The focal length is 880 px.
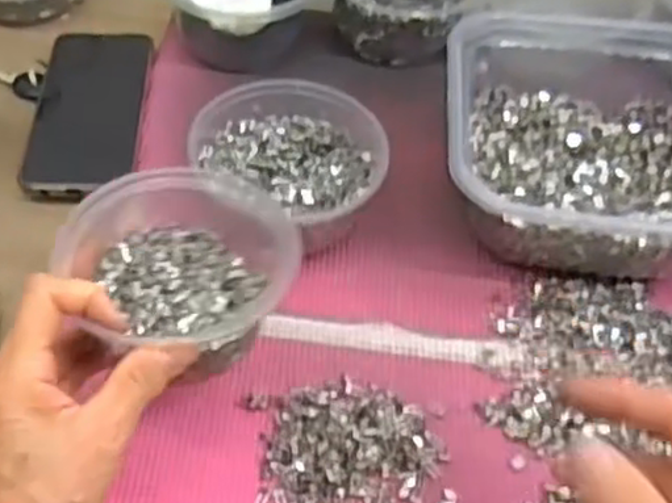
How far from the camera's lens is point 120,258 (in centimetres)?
43.5

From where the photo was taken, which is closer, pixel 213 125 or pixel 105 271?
pixel 105 271

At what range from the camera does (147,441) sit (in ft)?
1.49

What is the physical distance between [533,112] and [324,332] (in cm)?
21.7

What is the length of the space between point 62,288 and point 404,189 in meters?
0.28

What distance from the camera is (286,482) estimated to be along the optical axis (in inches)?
17.51

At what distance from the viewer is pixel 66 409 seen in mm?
352

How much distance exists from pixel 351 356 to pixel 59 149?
0.37 m

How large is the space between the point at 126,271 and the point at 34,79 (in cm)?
25.6

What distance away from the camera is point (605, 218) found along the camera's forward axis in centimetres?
51.4

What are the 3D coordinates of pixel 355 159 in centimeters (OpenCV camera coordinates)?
(1.1, -5.6, 53.5)

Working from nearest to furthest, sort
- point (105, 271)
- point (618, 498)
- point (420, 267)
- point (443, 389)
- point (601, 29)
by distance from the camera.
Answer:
point (618, 498), point (105, 271), point (443, 389), point (420, 267), point (601, 29)

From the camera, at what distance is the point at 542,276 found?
54.3 cm

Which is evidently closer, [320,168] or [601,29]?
[320,168]

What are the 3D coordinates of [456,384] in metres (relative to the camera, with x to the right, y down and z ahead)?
(0.063, 0.071, 0.497)

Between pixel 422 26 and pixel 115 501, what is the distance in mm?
386

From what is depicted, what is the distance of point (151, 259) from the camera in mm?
442

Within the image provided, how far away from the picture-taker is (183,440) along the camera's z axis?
457 mm

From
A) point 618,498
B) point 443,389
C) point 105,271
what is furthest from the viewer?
point 443,389

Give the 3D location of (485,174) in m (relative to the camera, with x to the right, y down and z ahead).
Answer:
(0.091, -0.049, 0.566)

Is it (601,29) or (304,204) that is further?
(601,29)

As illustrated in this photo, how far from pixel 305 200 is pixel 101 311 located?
16.5cm

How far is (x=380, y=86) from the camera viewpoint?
0.65 meters
